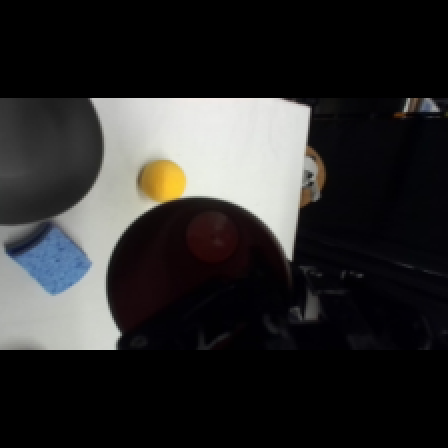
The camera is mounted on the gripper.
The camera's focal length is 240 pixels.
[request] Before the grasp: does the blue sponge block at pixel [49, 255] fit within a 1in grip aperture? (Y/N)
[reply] N
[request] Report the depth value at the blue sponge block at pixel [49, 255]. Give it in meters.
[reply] around 0.279m
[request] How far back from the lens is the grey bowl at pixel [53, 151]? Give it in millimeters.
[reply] around 291mm
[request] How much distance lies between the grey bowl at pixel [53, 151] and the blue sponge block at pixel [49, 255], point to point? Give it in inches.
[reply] around 4.9in
